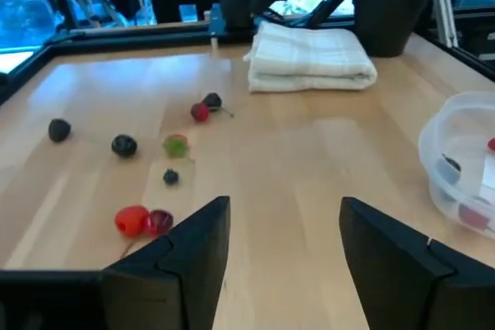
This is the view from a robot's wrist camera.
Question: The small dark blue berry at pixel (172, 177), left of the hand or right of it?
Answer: left

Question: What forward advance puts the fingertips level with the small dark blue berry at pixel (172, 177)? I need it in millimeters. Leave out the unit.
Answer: 181

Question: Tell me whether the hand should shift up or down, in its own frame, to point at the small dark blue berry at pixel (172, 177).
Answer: down

